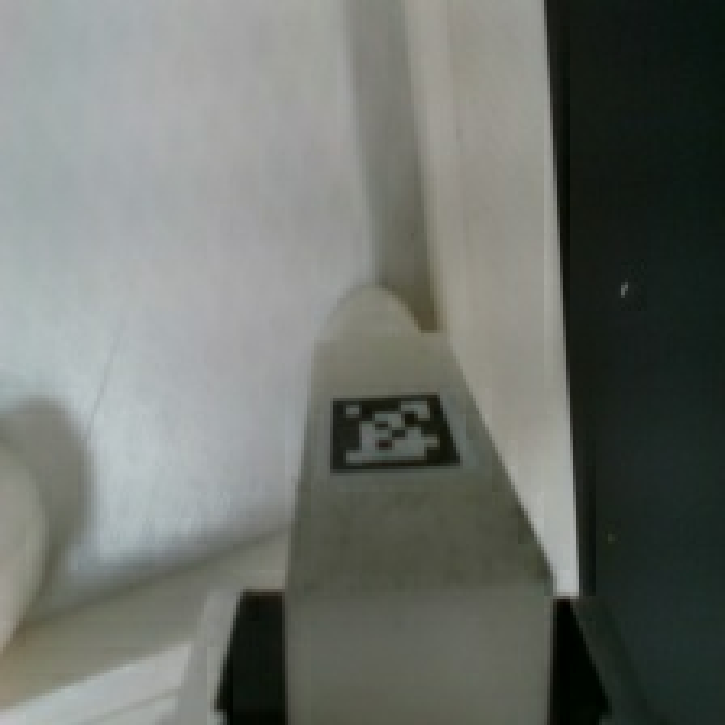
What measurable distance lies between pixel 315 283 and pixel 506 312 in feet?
0.173

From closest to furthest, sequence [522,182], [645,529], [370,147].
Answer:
1. [522,182]
2. [370,147]
3. [645,529]

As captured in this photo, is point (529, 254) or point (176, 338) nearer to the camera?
point (529, 254)

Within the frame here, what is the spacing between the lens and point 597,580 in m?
0.163

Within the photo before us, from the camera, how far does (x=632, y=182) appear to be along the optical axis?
0.478 ft

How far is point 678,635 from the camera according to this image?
167 mm

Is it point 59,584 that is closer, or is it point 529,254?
point 529,254

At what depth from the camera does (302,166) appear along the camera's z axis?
13.9 centimetres

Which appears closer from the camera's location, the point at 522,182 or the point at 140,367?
the point at 522,182

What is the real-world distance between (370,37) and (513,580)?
3.90 inches

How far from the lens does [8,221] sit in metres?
0.137

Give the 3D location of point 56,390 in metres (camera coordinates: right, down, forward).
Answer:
(-0.087, 0.005, 0.144)

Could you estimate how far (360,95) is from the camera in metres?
0.137

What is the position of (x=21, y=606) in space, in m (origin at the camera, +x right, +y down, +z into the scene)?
(-0.095, 0.038, 0.140)

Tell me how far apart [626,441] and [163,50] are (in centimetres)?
14.6

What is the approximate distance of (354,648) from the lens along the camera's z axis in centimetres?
5.9

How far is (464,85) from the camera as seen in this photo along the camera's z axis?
114 mm

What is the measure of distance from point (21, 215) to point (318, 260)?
8.0 centimetres

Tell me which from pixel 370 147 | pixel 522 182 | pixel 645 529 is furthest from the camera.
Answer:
pixel 645 529

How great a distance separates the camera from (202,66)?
134 mm

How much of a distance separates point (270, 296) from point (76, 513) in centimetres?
6.7

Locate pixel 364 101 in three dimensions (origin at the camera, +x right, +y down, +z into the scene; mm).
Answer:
(-1, -38, 137)

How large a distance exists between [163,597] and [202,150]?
7.1 cm
